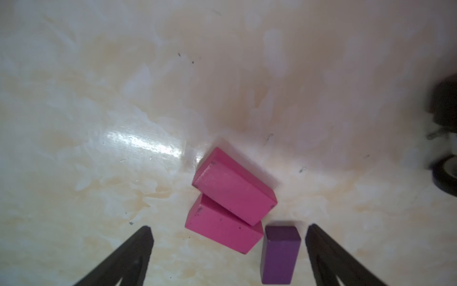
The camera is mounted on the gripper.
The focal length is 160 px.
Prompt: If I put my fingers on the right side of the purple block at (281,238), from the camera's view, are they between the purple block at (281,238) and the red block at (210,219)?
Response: No.

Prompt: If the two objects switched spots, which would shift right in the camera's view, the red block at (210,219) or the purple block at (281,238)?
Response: The red block.

